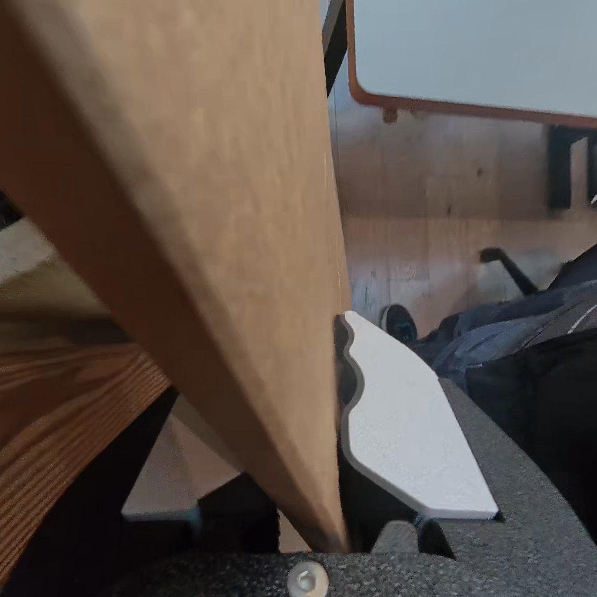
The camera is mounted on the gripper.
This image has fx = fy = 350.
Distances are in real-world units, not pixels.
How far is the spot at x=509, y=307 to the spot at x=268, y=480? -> 57.4 cm
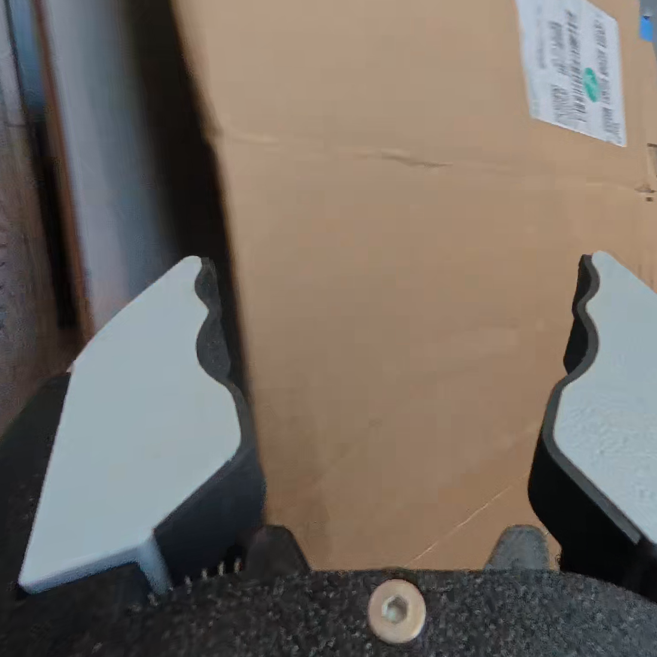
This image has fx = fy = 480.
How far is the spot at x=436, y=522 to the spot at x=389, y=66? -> 21.4 cm
